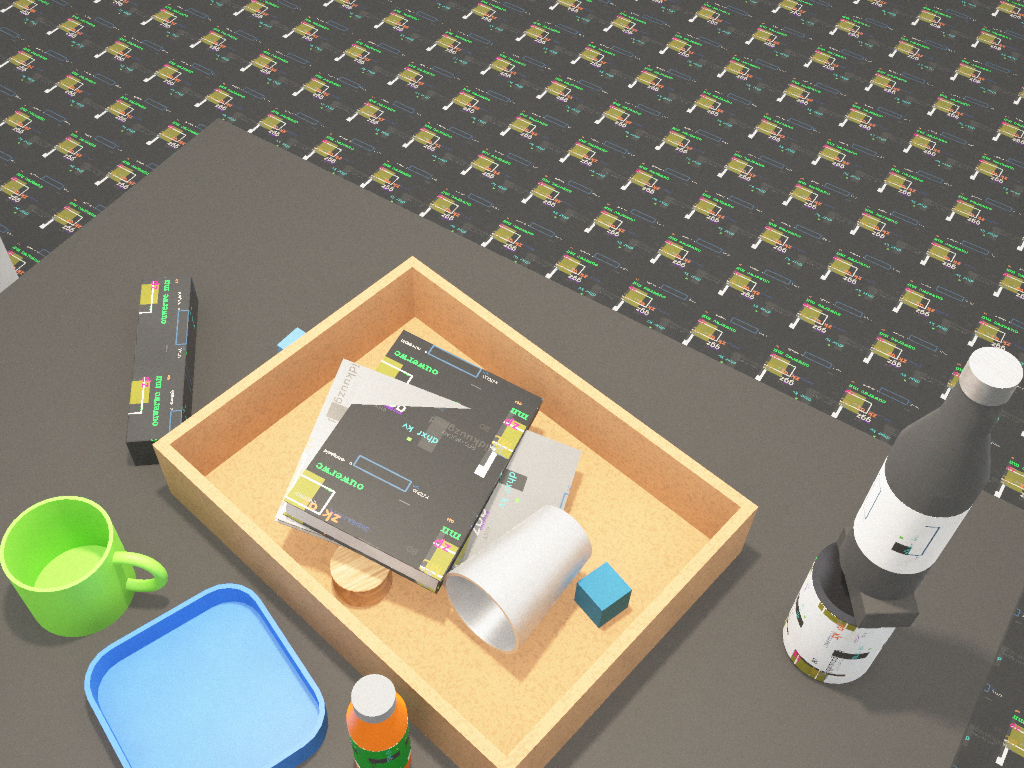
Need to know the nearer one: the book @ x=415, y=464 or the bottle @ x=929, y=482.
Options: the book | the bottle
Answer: the bottle
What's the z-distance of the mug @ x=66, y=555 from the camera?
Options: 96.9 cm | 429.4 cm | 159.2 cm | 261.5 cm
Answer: 96.9 cm
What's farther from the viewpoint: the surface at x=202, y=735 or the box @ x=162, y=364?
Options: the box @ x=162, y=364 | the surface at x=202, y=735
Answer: the box @ x=162, y=364
